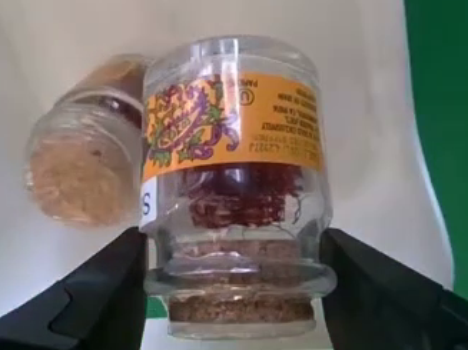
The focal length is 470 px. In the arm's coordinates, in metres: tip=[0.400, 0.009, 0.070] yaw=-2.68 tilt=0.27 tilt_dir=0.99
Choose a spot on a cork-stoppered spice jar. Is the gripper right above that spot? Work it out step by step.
Cork-stoppered spice jar: pixel (236, 180)
Going straight down, the gripper lands at: (237, 250)
Gap right in the picture ≈ 0.000 m
Gap up in the picture ≈ 0.025 m
Picture right, in the arm's axes = (cos(yaw), sin(yaw)) = (cos(-2.68), sin(-2.68)) = (-0.895, -0.445)
Picture up, in the arm's axes = (-sin(yaw), cos(yaw)) = (0.445, -0.895)
Move = gap right * picture right + gap up * picture up = 0.000 * (-0.895, -0.445) + 0.025 * (0.445, -0.895) = (0.011, -0.022) m
Goal = tip + move = (0.400, 0.009) + (0.011, -0.022) = (0.411, -0.013) m
Distance to move = sqrt(0.011^2 + (-0.022)^2) = 0.025 m
Lined up (within 0.02 m)? 0.025 >= 0.02, so no
